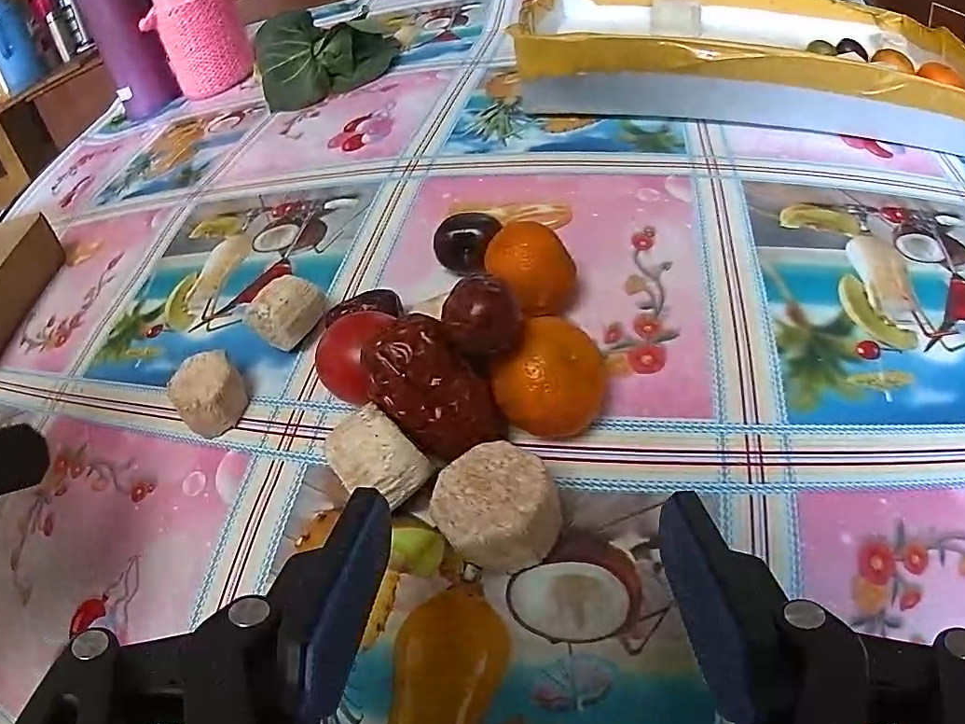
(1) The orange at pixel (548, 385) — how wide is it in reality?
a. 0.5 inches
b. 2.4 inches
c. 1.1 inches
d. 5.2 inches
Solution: c
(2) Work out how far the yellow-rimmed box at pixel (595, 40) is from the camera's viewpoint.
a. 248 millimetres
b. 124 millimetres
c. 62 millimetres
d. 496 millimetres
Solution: a
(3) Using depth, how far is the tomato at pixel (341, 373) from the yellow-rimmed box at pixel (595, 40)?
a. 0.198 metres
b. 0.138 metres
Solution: a
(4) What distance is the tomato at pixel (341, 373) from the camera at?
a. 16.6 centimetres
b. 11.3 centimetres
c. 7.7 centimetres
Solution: a
